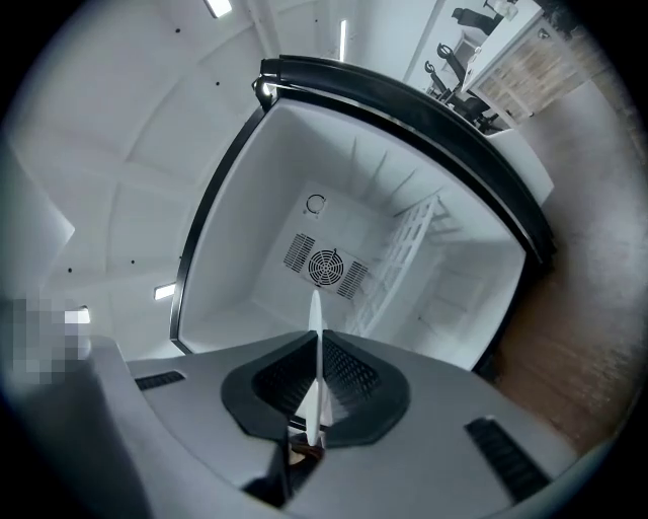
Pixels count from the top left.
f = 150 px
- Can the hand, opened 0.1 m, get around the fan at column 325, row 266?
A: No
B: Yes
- B
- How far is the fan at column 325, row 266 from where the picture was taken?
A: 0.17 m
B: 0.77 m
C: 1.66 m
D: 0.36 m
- D
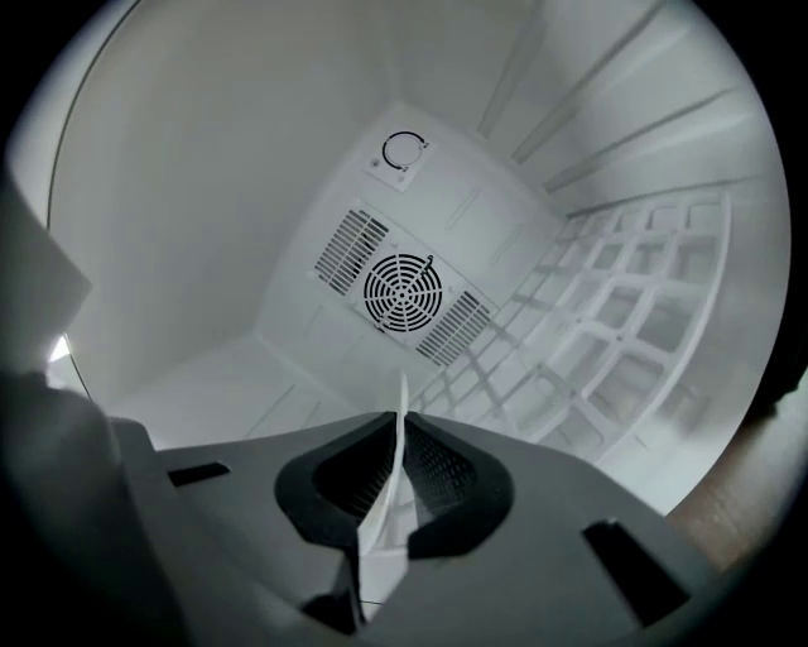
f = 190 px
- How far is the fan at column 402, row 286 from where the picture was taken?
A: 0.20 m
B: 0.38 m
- A
